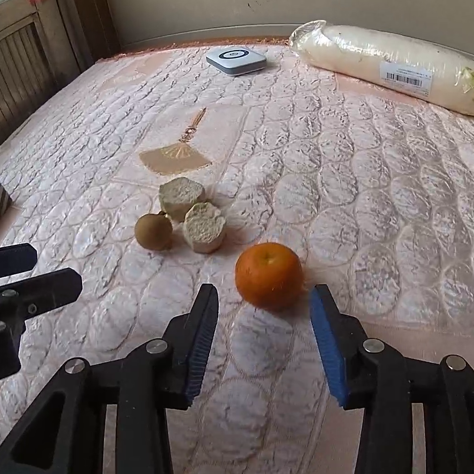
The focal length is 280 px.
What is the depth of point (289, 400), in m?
0.11
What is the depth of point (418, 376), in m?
0.06
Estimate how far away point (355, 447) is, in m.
0.09
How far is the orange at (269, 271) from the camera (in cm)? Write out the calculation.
Real size ~ 3.3 cm
Edges: (269, 242), (269, 310)
Size in pixels = 310 - 242 = 68 px
Distance = focal length * real size / size in pixels = 280 * 3.3 / 68 = 13.6 cm
